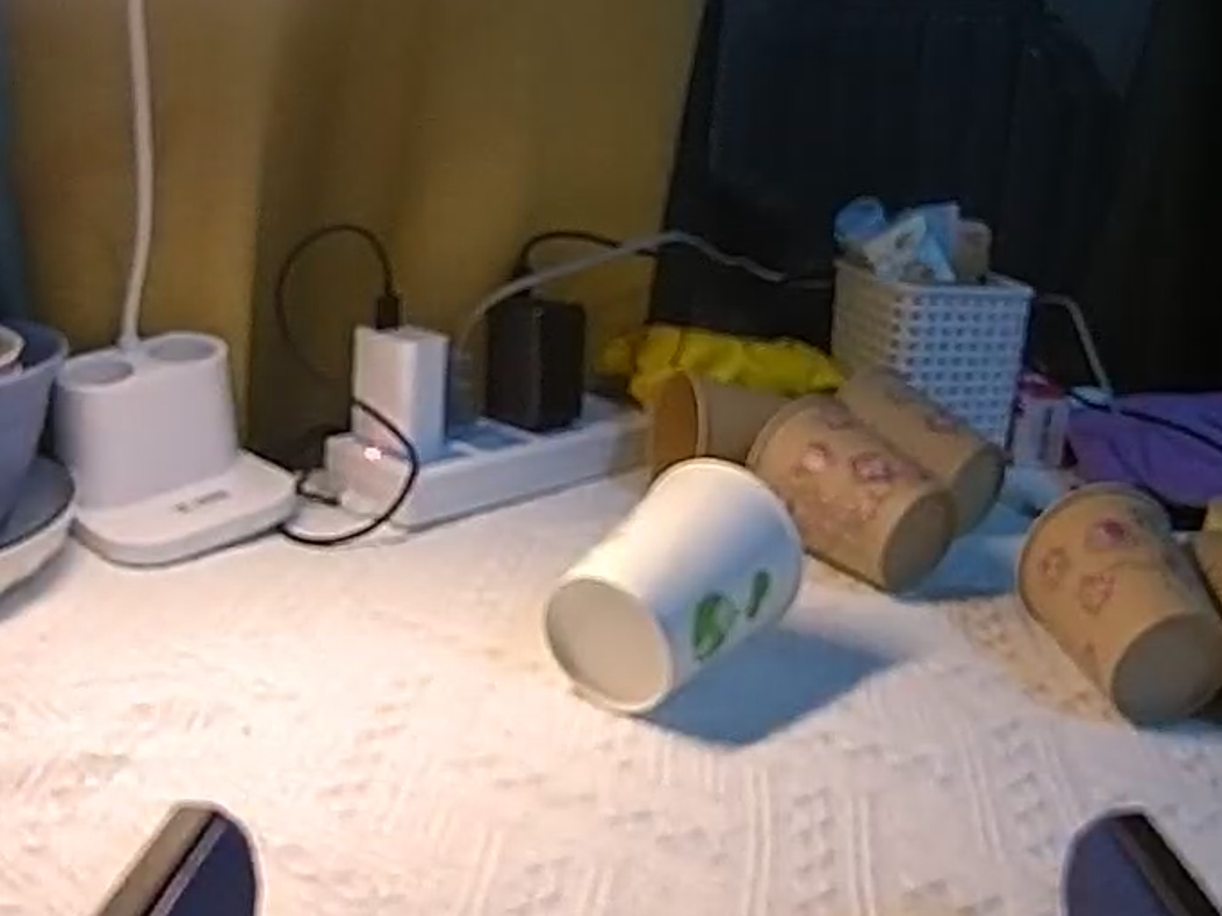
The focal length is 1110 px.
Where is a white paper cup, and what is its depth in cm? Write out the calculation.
Pixel: (704, 562)
Edges: (579, 687), (774, 493)
Span in the image = √((774 − 579)² + (687 − 493)²) = 275 px
Real span ≈ 10.1 cm
Distance from the camera = focal length × real span / span in the image = 1110 × 10.1 / 275 = 40.8 cm
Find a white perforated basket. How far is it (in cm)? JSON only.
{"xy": [952, 342], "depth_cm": 65.0}
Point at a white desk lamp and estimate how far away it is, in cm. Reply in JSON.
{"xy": [143, 416], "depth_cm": 47.0}
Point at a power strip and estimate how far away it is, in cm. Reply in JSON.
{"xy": [494, 465], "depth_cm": 55.4}
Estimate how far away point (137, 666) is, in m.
0.37
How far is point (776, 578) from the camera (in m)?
0.41
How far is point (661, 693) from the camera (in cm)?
37.2
